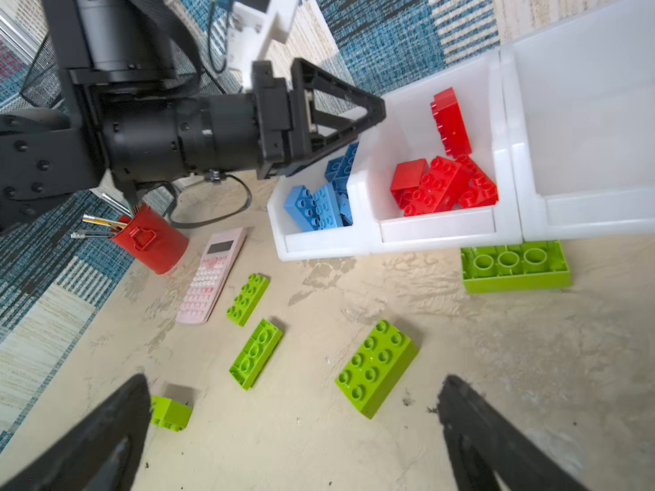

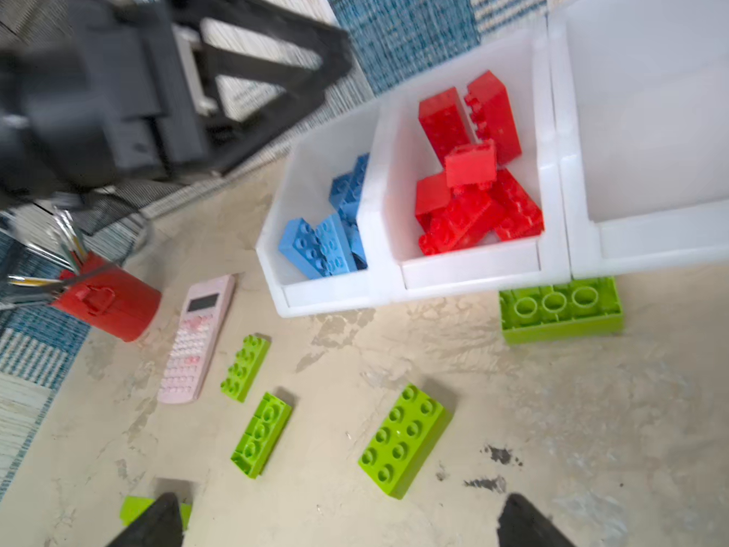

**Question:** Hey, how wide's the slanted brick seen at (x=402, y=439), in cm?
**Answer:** 3.5 cm

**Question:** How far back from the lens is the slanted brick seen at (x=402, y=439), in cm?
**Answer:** 24.1 cm

